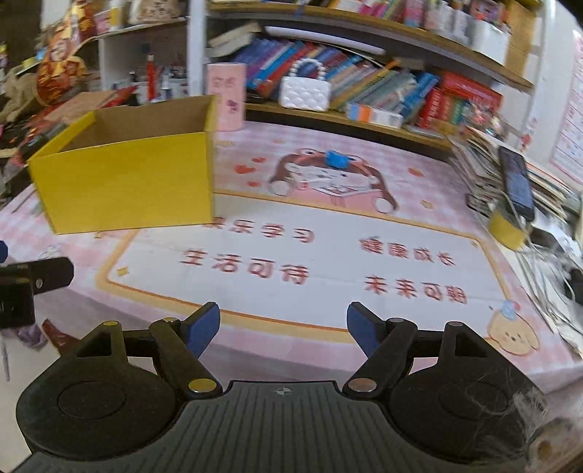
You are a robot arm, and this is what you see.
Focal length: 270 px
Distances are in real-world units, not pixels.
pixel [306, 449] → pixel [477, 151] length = 69.4 cm
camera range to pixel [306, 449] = 3.9 cm
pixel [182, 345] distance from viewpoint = 7.4 cm
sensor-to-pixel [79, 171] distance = 23.6 cm
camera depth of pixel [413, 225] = 37.4 cm
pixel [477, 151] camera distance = 49.6 cm
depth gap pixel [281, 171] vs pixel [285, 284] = 18.1 cm
